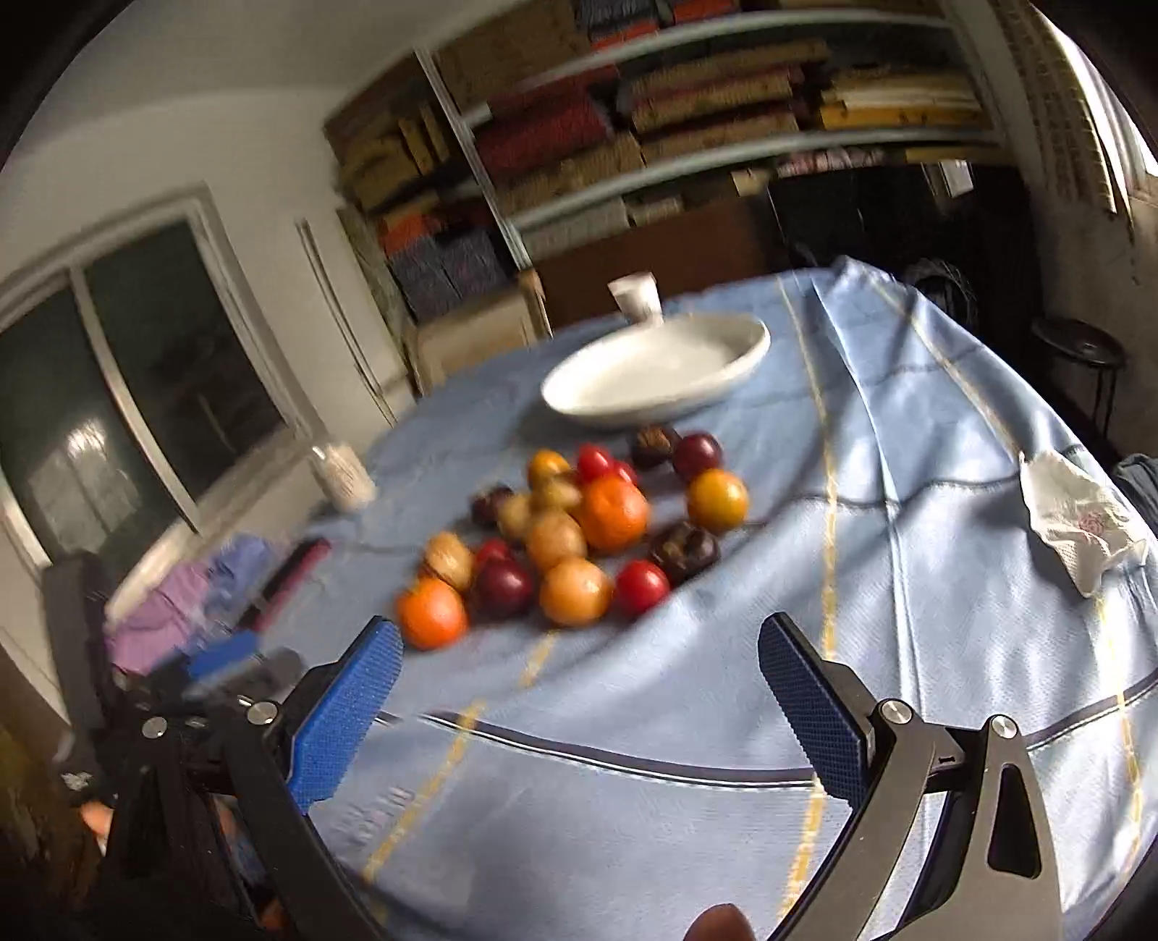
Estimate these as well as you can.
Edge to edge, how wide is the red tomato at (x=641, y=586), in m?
About 0.030 metres.
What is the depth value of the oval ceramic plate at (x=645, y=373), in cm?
Somewhere near 51.6 centimetres.
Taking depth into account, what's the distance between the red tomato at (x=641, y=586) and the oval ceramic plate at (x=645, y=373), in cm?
Around 35.0 centimetres.
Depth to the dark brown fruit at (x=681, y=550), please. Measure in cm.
Roughly 24.1 centimetres from the viewpoint.
